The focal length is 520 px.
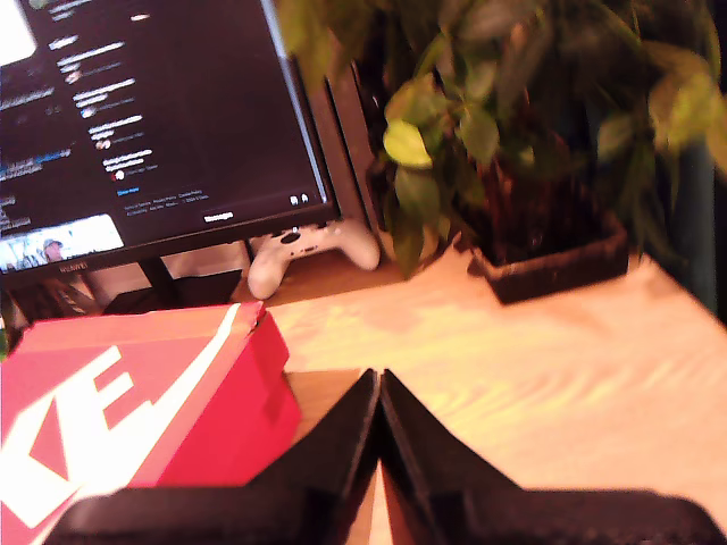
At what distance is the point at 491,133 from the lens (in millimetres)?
386

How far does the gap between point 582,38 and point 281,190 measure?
0.265m

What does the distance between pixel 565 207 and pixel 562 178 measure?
0.030m

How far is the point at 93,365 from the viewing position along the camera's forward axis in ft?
1.194

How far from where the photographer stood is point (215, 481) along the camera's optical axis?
298 millimetres

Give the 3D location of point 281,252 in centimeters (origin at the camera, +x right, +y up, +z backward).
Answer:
(-10.5, 2.3, -60.7)

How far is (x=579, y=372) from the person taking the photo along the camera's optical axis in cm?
38.5

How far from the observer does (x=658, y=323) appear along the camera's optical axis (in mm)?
407

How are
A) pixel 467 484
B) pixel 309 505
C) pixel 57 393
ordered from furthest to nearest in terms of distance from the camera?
pixel 57 393
pixel 467 484
pixel 309 505

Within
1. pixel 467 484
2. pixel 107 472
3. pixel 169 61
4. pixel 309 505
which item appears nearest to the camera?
pixel 309 505

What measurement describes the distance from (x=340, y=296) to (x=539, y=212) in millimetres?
224

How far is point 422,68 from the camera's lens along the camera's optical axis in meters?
0.419

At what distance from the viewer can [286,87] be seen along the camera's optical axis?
42.0 cm

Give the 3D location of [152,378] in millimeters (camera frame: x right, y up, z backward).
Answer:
(-139, -68, -332)

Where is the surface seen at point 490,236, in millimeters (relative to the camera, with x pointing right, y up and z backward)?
(120, 36, -517)

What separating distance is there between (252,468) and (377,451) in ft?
0.840

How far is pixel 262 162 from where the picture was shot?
451mm

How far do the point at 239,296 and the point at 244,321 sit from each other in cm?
27.5

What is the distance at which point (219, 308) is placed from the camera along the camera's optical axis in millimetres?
373

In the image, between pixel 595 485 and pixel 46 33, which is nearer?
pixel 595 485

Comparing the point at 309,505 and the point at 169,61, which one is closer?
the point at 309,505

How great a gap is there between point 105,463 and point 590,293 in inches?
15.39
